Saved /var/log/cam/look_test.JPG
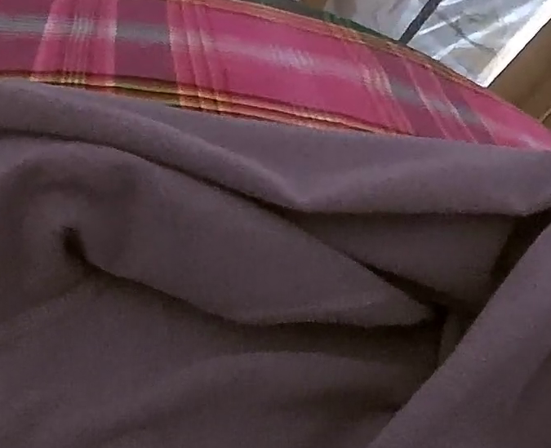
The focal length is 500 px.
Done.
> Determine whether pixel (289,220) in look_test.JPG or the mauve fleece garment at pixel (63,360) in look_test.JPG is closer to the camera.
mauve fleece garment at pixel (63,360) in look_test.JPG
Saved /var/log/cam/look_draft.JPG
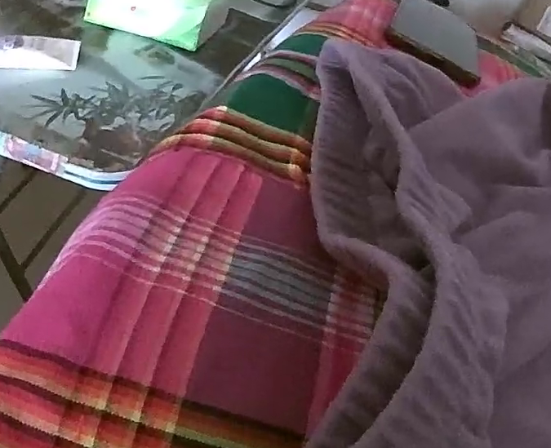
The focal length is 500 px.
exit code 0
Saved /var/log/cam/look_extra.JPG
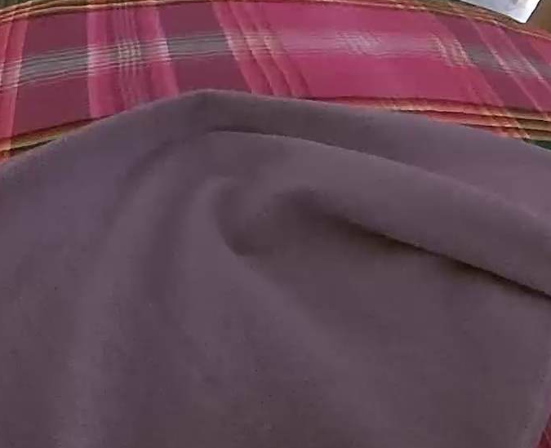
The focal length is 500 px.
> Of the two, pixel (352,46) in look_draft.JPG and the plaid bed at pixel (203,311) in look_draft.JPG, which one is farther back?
pixel (352,46) in look_draft.JPG
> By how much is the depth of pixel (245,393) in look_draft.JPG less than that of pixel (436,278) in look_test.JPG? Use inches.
1.3
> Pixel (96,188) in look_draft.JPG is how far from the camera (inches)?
14.2
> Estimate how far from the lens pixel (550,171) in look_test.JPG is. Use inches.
6.2
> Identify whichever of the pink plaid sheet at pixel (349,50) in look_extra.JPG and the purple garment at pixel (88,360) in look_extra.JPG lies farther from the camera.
pink plaid sheet
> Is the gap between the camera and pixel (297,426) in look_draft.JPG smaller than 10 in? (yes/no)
Yes.
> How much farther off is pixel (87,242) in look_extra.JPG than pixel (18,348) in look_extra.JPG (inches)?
1.1
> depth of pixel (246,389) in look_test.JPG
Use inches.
5.9
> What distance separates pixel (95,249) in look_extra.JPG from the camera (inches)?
6.4
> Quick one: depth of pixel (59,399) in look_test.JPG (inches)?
5.0
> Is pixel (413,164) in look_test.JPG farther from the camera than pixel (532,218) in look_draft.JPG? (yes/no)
No.
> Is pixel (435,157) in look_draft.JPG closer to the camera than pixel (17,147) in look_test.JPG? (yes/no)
No.
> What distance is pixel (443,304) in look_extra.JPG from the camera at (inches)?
6.7
